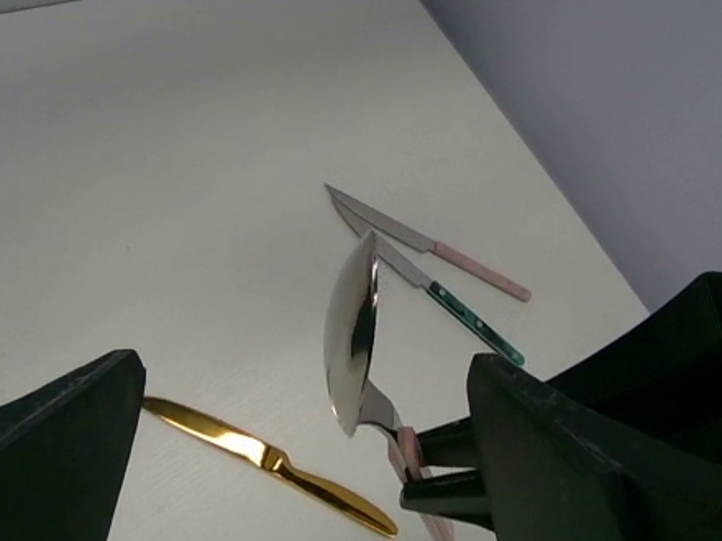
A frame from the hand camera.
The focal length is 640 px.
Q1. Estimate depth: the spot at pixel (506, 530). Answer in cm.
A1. About 11.9 cm.

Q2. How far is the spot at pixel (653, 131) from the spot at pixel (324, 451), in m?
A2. Straight line: 0.507 m.

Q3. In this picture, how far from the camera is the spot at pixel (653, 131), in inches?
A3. I'd estimate 28.0 in.

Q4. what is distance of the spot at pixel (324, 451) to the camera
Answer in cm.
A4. Roughly 46.7 cm.

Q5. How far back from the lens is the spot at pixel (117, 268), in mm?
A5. Its depth is about 448 mm.

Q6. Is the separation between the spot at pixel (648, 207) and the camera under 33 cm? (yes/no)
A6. no

